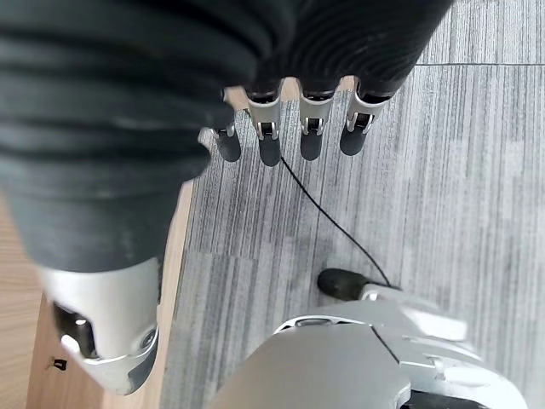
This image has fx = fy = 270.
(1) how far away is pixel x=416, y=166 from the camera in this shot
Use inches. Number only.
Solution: 22.6
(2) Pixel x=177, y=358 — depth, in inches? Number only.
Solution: 25.8
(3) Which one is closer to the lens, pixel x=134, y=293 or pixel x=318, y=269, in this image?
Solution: pixel x=134, y=293
